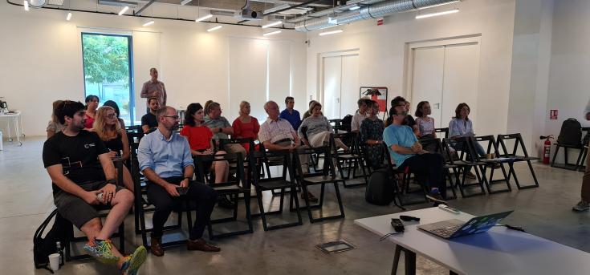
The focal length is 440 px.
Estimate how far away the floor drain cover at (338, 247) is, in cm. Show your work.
Edge pixels: (316, 246), (354, 247)
Real size ≈ 32.8 cm
Apparent size = √((354 − 316)² + (247 − 246)²) = 38 px
Distance = focal length × real size / apparent size = 440 × 32.8 / 38 = 379.8 cm
